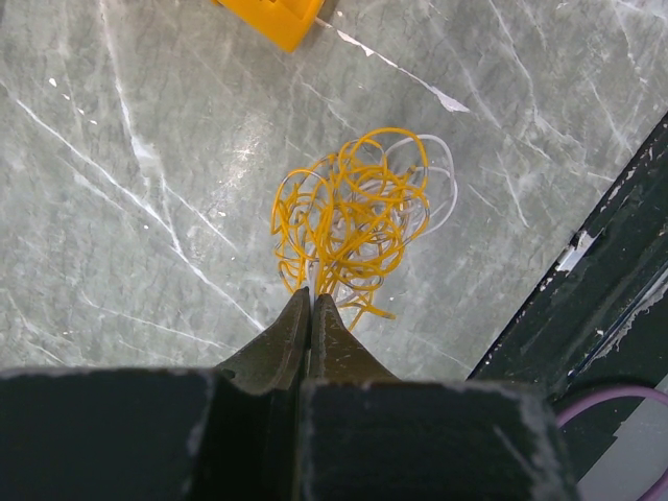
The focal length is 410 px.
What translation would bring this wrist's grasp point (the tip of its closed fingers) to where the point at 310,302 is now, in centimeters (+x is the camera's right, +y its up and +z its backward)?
(-0.1, 0.2, 1.7)

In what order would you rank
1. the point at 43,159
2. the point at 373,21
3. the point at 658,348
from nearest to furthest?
the point at 373,21 < the point at 43,159 < the point at 658,348

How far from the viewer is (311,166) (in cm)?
24.7

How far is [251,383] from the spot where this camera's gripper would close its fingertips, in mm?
79

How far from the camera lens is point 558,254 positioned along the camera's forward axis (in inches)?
10.44

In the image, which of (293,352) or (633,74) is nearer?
(293,352)

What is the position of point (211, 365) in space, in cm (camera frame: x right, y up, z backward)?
(-8.6, -8.0, -29.0)

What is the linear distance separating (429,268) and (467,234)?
0.032 m

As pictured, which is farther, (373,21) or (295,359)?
(373,21)

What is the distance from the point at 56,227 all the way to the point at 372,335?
21.8 centimetres

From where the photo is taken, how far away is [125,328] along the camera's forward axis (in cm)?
28.1

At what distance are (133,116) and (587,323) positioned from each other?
1.055 feet

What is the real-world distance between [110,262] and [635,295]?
349 mm

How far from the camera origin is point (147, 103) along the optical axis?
0.773ft

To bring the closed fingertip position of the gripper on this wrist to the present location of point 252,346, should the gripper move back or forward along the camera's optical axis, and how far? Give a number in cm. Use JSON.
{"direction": "back", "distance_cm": 5.5}

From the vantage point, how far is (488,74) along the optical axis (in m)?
0.231

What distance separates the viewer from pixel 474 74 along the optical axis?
231 millimetres

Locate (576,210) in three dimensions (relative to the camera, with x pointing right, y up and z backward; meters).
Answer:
(0.154, 0.027, -0.256)

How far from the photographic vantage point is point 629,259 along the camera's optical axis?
26.5cm

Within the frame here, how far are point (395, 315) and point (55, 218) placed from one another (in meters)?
0.229

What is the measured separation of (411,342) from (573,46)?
204 millimetres

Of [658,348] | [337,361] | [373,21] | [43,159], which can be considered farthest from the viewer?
[658,348]

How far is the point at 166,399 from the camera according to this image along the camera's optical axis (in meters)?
0.033

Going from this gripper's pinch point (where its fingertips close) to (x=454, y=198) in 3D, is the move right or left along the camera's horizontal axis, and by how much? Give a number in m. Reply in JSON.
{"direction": "right", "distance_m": 0.082}

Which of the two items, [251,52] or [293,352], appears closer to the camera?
[293,352]

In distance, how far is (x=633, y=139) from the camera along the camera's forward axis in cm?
24.3

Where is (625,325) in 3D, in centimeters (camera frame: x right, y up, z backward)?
(20.0, -4.9, -27.6)
